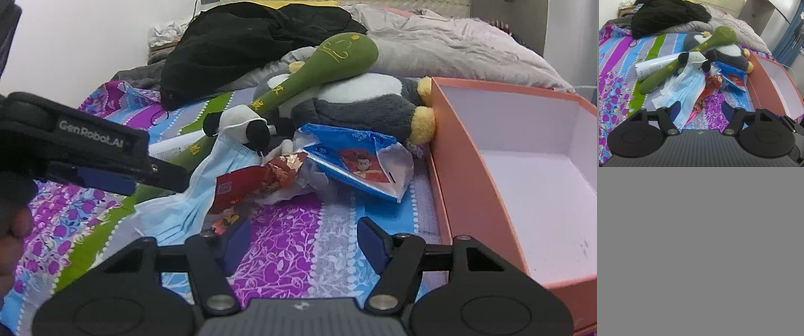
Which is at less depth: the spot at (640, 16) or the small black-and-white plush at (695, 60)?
The small black-and-white plush at (695, 60)

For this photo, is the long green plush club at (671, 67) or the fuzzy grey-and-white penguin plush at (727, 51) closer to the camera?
The long green plush club

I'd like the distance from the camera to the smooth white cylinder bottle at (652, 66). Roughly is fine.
About 27 cm

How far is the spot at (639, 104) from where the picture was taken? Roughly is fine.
About 22 cm

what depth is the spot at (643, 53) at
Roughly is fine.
About 34 cm

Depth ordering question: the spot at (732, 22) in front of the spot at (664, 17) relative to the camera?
No

